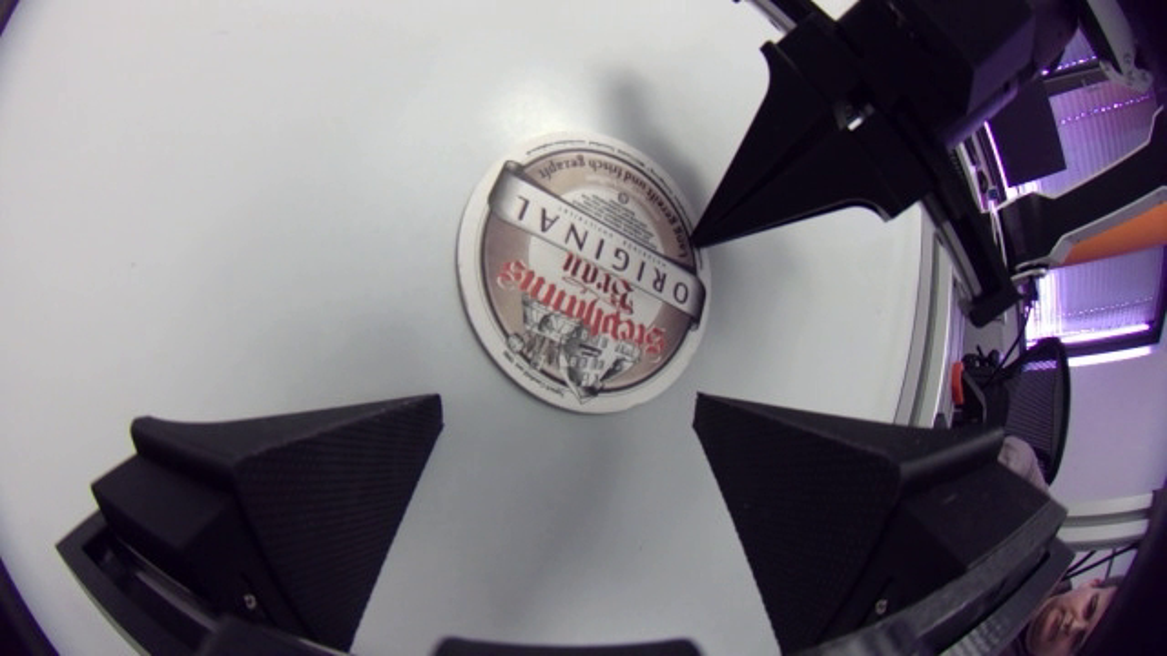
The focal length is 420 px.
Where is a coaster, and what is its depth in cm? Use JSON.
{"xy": [582, 290], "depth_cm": 14.0}
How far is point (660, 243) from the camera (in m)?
0.157
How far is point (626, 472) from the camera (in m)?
0.140
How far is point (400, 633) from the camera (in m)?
0.098
